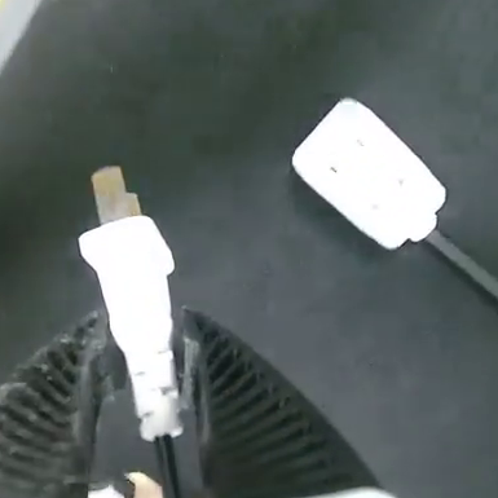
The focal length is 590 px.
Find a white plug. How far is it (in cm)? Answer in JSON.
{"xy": [351, 161], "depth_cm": 19.9}
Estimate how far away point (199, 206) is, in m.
0.224
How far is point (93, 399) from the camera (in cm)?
11.0
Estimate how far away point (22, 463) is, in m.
0.088
